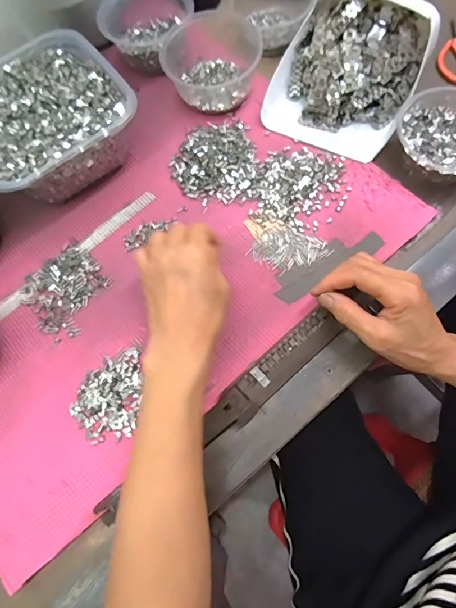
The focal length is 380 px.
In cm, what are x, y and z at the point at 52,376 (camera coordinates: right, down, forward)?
(-16.7, 6.9, 37.3)

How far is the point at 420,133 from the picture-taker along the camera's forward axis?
40.1 cm

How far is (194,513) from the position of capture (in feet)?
0.880

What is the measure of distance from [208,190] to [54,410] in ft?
0.887

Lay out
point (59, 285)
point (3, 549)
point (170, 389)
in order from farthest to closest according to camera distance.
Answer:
1. point (59, 285)
2. point (3, 549)
3. point (170, 389)

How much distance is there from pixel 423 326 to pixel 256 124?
29.5 centimetres

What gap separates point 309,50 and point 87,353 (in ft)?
1.347

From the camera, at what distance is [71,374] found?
0.371m

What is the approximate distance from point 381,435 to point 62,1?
3.050ft

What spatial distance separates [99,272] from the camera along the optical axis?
0.404 metres

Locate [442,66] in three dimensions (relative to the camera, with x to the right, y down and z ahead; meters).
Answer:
(0.265, -0.294, 0.462)

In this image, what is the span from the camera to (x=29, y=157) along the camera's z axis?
37.8 cm

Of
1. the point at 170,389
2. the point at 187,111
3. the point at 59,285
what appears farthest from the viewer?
the point at 187,111

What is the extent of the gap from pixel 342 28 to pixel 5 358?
49.9 centimetres

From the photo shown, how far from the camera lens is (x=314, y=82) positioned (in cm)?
43.1

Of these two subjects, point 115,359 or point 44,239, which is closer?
point 115,359

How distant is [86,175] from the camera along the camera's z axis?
412 mm

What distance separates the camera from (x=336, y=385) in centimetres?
35.9

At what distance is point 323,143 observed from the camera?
43.6 cm

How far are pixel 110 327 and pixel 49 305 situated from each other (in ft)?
0.232

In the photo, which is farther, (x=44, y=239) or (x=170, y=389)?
(x=44, y=239)

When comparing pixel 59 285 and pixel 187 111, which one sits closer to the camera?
pixel 59 285

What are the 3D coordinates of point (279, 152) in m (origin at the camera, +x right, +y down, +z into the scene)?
(0.059, -0.172, 0.431)
